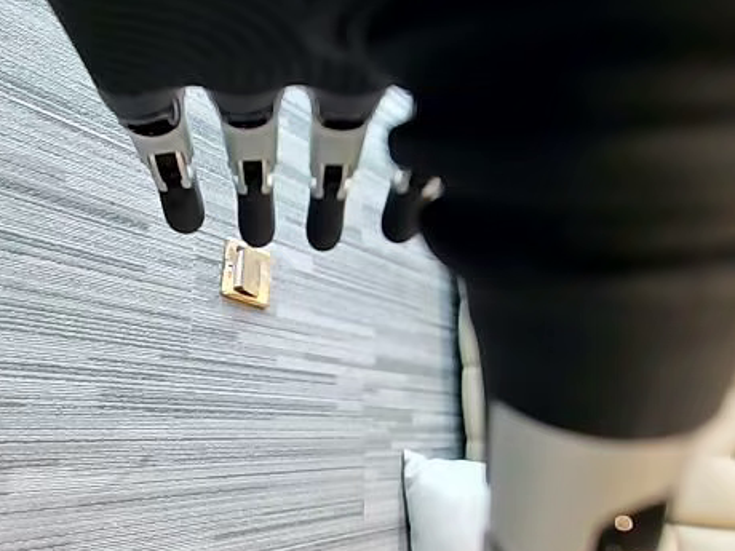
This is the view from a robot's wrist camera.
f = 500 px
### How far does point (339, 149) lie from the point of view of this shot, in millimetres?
Looks like 144 millimetres.

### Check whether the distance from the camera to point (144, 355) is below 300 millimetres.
nope

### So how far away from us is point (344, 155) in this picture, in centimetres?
I'd say 14.8 centimetres.

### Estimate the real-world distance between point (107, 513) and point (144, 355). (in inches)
~8.0 inches

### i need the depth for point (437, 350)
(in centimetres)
About 122.4 centimetres from the camera.

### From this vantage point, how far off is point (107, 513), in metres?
I'd estimate 0.587 metres.

